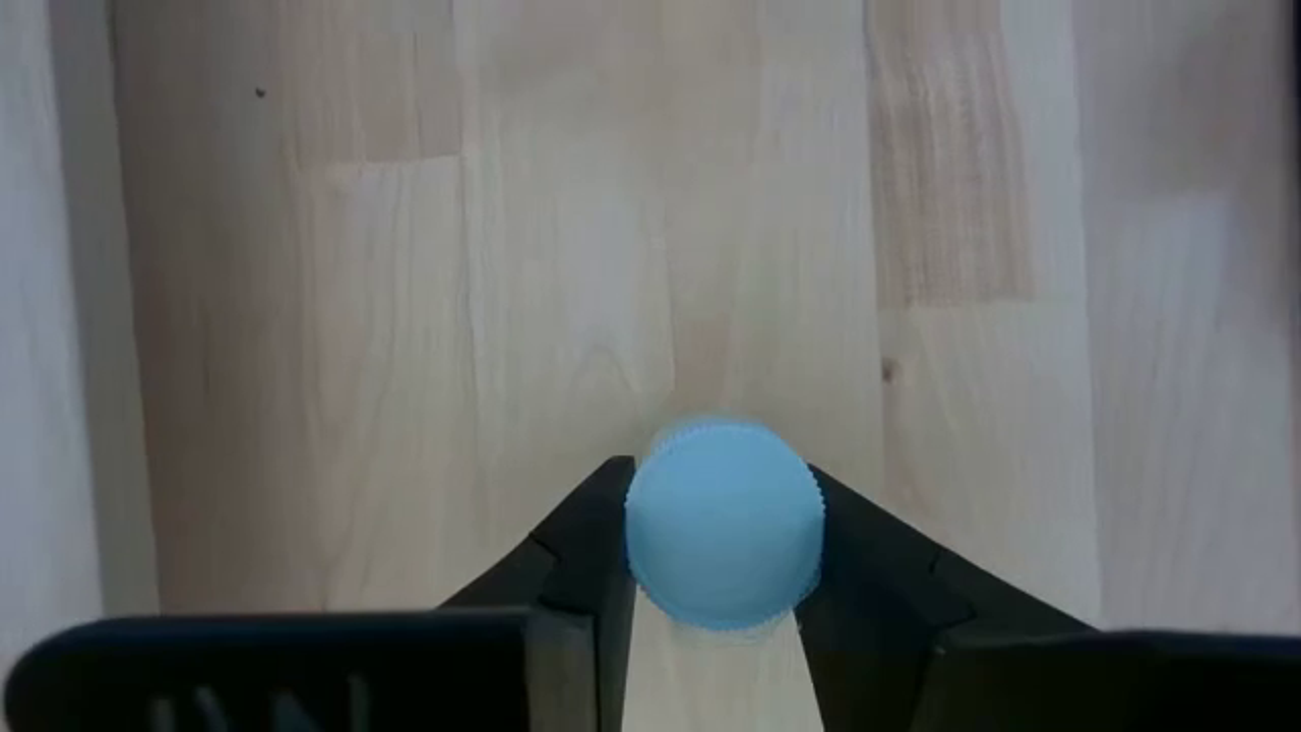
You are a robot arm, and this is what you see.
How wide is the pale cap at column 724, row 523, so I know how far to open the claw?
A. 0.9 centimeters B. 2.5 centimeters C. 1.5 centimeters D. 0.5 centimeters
B
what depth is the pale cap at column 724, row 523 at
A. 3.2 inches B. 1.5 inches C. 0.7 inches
A
